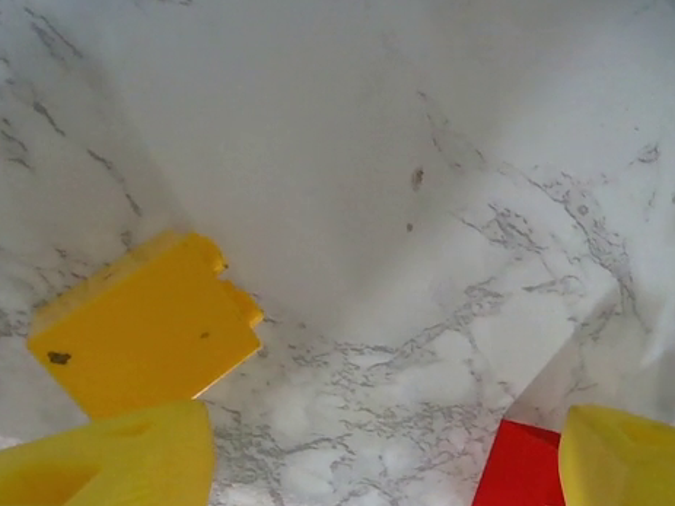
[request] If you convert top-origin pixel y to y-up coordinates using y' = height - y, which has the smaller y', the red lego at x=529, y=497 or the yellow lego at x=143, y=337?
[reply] The red lego
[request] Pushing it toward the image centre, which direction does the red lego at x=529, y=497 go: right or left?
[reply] Left
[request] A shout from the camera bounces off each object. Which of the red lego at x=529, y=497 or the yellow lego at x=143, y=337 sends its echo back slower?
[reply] The red lego
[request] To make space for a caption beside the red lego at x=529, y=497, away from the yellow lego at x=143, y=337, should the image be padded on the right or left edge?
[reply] Right
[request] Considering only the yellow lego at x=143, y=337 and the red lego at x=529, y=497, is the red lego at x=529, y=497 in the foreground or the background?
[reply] The background
